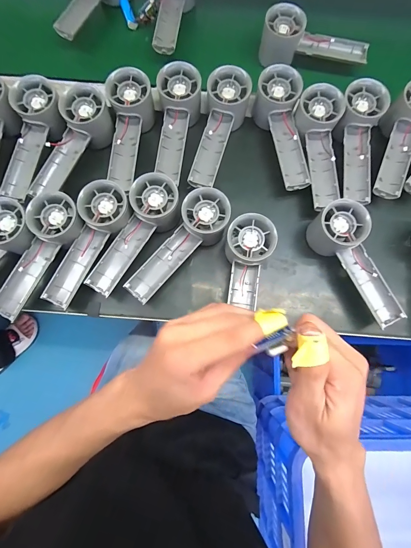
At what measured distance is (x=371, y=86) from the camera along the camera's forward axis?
13.75 inches

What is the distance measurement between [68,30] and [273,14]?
0.29m

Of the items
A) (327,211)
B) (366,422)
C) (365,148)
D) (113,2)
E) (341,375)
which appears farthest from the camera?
(366,422)

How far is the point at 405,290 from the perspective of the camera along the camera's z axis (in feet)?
1.24

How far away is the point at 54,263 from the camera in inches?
13.05

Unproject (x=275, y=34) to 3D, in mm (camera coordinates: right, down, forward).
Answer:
(97, -335, 383)

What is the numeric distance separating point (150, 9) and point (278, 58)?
208mm

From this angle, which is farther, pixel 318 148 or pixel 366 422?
pixel 366 422

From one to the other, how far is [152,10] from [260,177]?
0.30 m

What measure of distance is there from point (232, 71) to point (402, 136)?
0.24m

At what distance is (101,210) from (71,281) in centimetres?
9.4

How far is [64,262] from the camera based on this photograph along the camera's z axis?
0.33 m

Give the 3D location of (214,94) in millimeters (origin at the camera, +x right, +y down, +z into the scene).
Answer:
(12, -235, 359)

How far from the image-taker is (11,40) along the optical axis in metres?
0.89

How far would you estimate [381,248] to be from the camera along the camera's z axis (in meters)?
0.39

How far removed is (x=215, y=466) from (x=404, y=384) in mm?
741

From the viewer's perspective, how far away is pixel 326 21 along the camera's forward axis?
974mm

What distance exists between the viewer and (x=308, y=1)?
0.95 meters

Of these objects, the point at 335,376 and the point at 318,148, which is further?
the point at 318,148

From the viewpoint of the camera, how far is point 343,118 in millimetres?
367

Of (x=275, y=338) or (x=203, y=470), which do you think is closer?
(x=275, y=338)

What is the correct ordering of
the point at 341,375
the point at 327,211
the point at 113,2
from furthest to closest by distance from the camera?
1. the point at 113,2
2. the point at 327,211
3. the point at 341,375

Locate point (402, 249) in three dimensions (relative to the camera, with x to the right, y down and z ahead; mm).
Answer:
(269, -34, 375)
